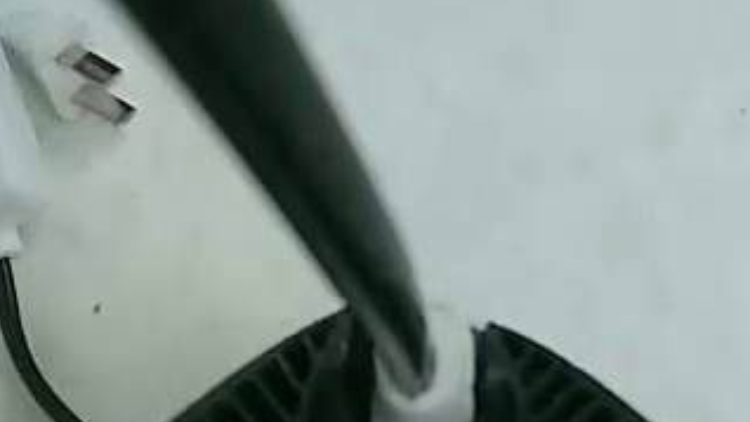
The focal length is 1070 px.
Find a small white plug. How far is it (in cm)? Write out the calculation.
Position in the image: (50, 53)
Edge pixels: (41, 88), (89, 47)
Apparent size = sqrt((89 - 41)^2 + (88 - 47)^2) = 63 px
Physical size: about 1.5 cm
Depth = focal length * physical size / apparent size = 1070 * 1.5 / 63 = 25.5 cm
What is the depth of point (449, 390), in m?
0.12
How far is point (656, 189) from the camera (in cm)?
23.3
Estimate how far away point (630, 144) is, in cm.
23.9
